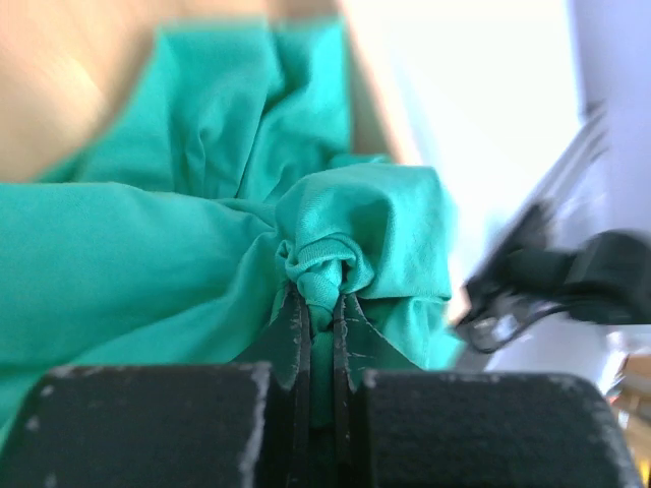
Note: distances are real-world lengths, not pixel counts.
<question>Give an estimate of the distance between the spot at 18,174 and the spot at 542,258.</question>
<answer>46.2 centimeters</answer>
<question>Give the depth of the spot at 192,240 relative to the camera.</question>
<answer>19.9 centimeters</answer>
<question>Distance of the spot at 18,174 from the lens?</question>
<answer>18.8 centimeters</answer>
